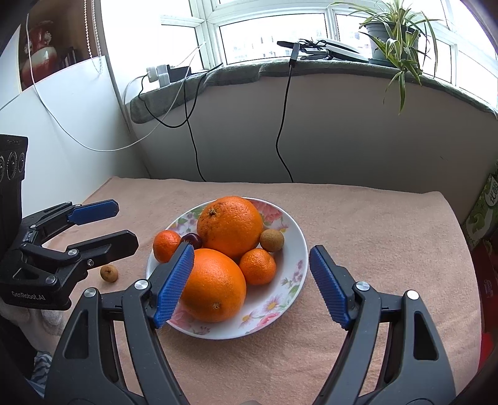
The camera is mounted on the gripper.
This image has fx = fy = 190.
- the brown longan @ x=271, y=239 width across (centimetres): 2.6
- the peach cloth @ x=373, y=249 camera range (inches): 7.4
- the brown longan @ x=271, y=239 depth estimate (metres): 0.187
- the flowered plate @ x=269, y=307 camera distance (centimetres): 14.7
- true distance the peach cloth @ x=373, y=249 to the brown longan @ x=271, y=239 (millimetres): 129
